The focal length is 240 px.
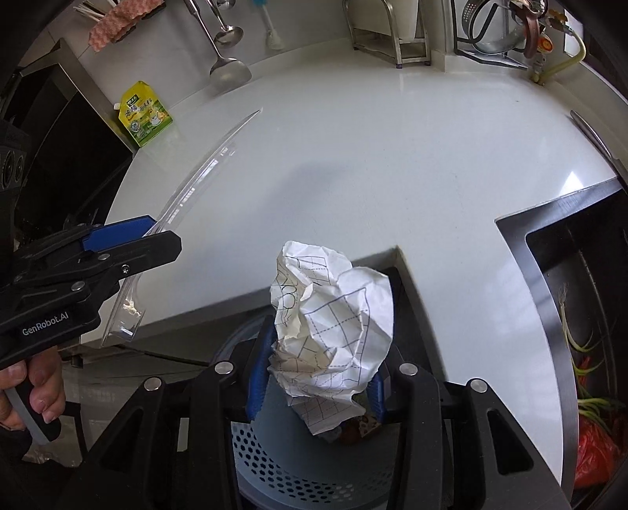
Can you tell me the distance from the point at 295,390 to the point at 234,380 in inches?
1.10

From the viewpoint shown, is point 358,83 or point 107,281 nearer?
point 107,281

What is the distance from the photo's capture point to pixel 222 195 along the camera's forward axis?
247 millimetres

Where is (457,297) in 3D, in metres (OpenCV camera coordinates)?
(0.088, 0.019, 0.130)

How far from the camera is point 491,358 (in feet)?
0.343

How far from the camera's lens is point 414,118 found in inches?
9.28

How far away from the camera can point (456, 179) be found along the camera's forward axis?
0.569 ft

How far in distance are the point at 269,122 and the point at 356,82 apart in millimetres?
185

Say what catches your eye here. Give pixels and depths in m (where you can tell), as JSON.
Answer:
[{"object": "white bench", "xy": [373, 157], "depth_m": 0.212}, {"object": "perforated grey bin", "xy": [314, 463]}, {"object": "sink", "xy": [569, 275]}, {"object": "yellow-green pouch", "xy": [147, 116], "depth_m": 0.442}]

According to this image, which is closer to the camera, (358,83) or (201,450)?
(201,450)

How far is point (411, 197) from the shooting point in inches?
6.93

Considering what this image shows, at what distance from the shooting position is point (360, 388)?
8.0cm

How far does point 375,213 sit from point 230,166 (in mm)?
204

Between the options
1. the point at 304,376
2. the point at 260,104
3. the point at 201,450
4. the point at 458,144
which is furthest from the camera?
the point at 260,104

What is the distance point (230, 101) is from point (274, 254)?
1.779 feet

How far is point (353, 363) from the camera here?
0.078 m

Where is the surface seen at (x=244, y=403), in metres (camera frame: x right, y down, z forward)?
(-0.022, 0.044, 0.066)

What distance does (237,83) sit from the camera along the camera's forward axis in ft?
1.420
